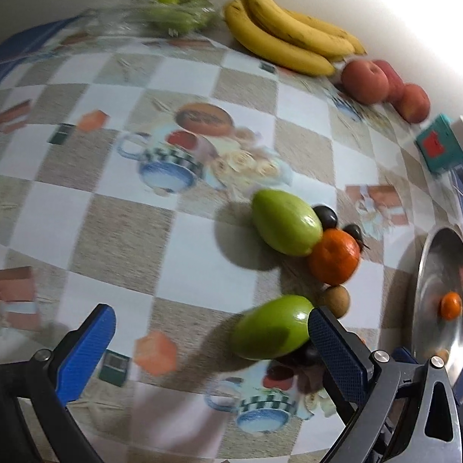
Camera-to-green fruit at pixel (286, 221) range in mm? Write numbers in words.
one hundred thirty-eight millimetres
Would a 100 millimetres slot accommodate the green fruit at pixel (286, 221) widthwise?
yes
